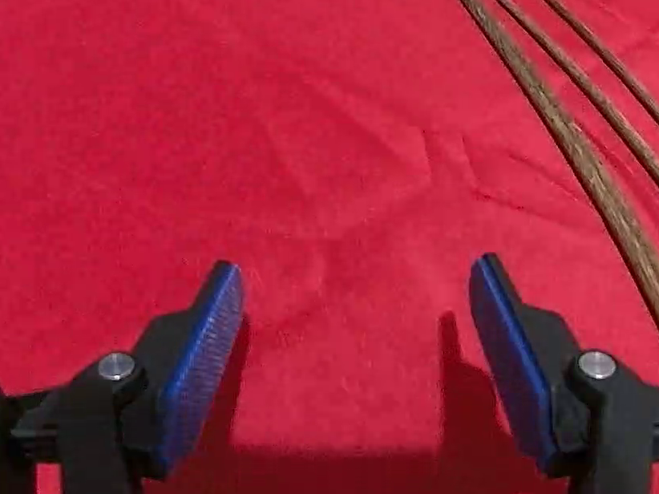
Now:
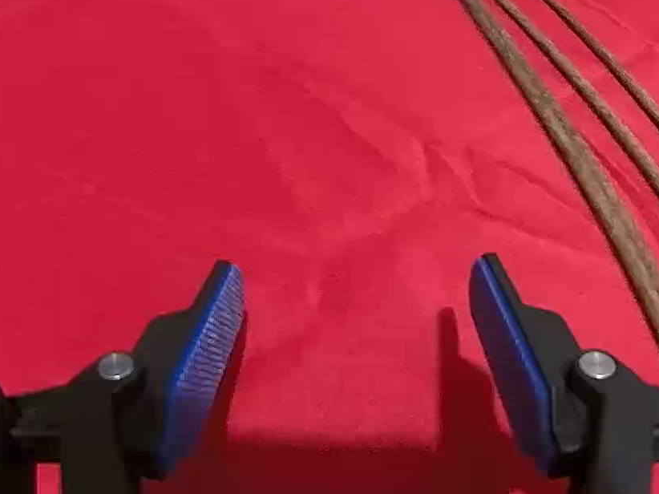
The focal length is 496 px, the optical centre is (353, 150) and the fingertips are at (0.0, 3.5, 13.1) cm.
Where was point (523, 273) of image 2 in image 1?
[521, 253]
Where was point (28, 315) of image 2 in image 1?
[37, 308]
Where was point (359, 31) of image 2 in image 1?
[361, 29]
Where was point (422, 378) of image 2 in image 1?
[423, 371]
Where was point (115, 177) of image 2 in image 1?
[124, 174]
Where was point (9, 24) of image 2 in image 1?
[23, 30]
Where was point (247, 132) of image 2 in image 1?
[252, 128]
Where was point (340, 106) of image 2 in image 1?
[341, 100]
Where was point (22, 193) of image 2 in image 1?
[33, 191]
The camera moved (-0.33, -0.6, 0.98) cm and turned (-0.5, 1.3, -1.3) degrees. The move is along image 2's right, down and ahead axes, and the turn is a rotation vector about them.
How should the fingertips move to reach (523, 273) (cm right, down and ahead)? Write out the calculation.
In image 1: (521, 253)
Lens distortion: too large to triangulate
Depth by eye ≈ 15.7 cm
Right of the camera ≈ 5.7 cm
Down from the camera ≈ 4.2 cm
From the fingertips = (right, down, depth) - fingertips = (5.7, 4.2, 15.7) - (0.0, 3.5, 13.1) = (5.7, 0.7, 2.6) cm
If I closed now, would that point be between the fingertips? no
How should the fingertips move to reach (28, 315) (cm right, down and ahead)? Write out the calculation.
In image 1: (37, 308)
Lens distortion: too large to triangulate
Depth by eye ≈ 13.0 cm
Right of the camera ≈ -10.7 cm
Down from the camera ≈ 5.4 cm
From the fingertips = (right, down, depth) - fingertips = (-10.7, 5.4, 13.0) - (0.0, 3.5, 13.1) = (-10.7, 1.9, -0.1) cm
If I closed now, would that point be between the fingertips? no
